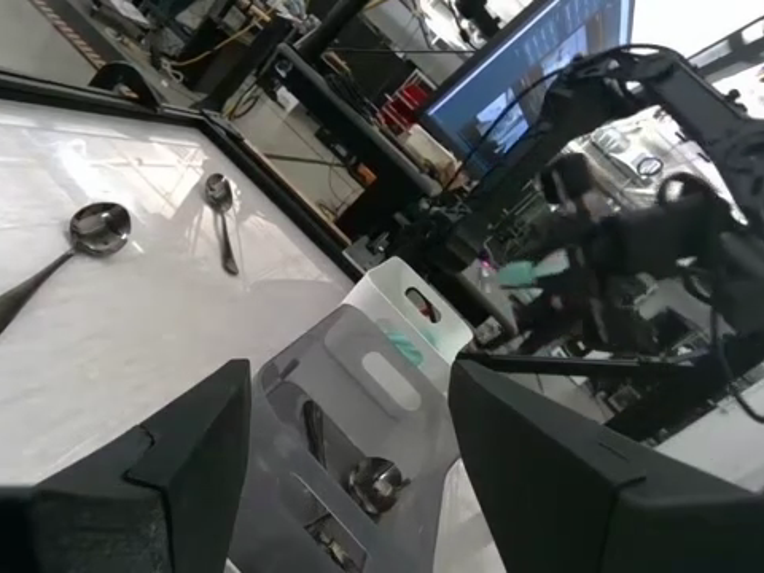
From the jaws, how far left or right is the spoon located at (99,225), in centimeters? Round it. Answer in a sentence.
The lateral shift required before the jaws line up with the spoon located at (99,225) is 16 cm to the left.

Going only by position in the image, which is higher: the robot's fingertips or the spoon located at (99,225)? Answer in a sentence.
In the image, the spoon located at (99,225) appears higher than the robot's fingertips.

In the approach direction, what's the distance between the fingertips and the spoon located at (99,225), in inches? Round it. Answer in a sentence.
The forward offset of the spoon located at (99,225) from the gripper's fingertips along the approach axis is 10 in.

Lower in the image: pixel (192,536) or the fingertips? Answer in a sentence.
Pixel (192,536) is lower in the image.

